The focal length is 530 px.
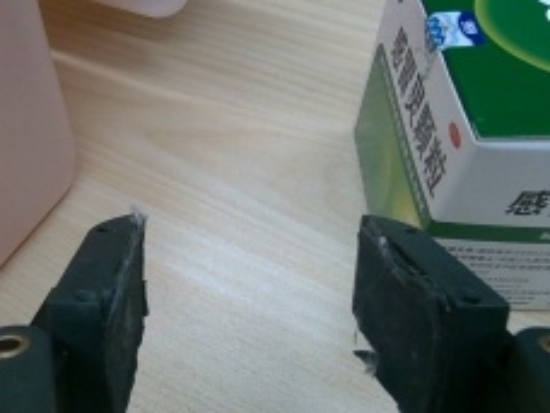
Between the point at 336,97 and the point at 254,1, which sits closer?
the point at 336,97

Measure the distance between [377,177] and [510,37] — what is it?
6.1cm

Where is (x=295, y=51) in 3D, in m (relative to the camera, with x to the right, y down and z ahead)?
(0.009, -0.074, 0.257)

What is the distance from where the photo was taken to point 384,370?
0.299ft

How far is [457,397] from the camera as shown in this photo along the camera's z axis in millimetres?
76

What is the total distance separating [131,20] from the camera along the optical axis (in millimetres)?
264

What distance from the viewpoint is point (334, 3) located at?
0.28m

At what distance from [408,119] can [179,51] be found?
0.14 metres

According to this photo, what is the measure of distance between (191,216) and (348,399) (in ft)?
0.27

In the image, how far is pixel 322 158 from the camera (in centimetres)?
21.5

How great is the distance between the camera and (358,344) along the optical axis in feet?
0.55

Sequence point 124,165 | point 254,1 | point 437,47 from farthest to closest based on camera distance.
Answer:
point 254,1, point 124,165, point 437,47

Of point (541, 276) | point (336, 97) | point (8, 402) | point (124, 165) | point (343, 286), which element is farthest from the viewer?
point (336, 97)

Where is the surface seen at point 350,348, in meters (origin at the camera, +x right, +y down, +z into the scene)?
(0.023, 0.044, 0.166)

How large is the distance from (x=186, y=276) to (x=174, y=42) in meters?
0.13

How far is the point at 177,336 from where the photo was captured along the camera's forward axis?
0.530 ft

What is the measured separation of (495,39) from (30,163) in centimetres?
13.9

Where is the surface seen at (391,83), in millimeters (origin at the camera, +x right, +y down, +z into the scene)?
(36, -39, 174)

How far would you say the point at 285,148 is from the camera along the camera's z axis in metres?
0.22

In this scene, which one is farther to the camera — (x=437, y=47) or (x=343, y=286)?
(x=343, y=286)

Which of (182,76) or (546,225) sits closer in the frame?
(546,225)

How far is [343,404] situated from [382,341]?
72 millimetres

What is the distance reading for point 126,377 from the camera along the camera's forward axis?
0.260 ft
